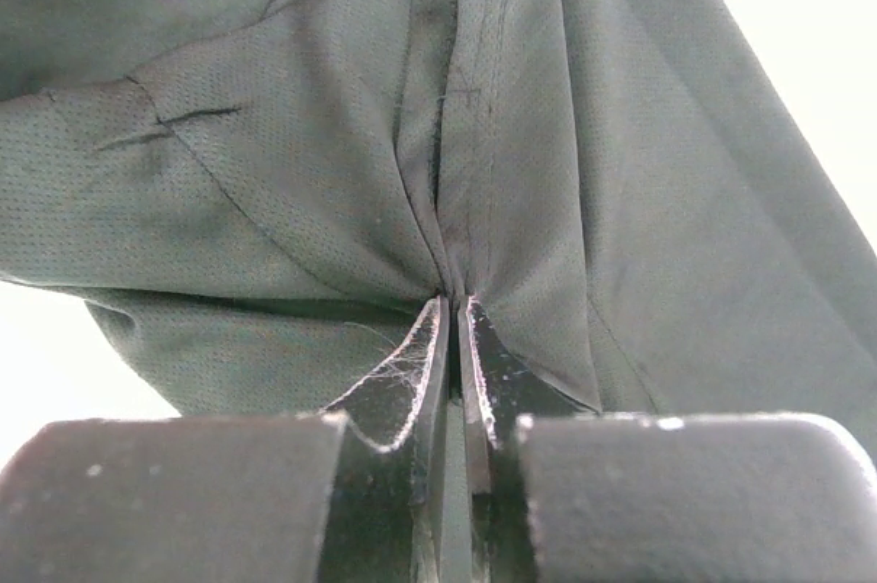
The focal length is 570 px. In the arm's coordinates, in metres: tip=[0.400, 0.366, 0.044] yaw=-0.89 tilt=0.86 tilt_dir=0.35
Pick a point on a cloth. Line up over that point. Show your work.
Cloth: at (278, 134)
Spot straight below the gripper: (453, 315)
Gap right in the image ≈ -0.042 m
Gap up in the image ≈ 0.047 m
Image right, in the arm's axes = (cos(yaw), sin(yaw)) = (cos(-0.89), sin(-0.89)) = (0.629, -0.777)
Image up, in the arm's axes = (-sin(yaw), cos(yaw)) = (0.777, 0.629)
Move = gap right × image right + gap up × image up = -0.042 × (0.629, -0.777) + 0.047 × (0.777, 0.629) = (0.010, 0.062) m
Target = tip + move = (0.400, 0.366) + (0.010, 0.062) = (0.410, 0.428) m
Distance to move = √(0.010² + 0.062²) = 0.063 m
Lined up before the move (within 0.02 m)? 0.063 ≥ 0.02, so no
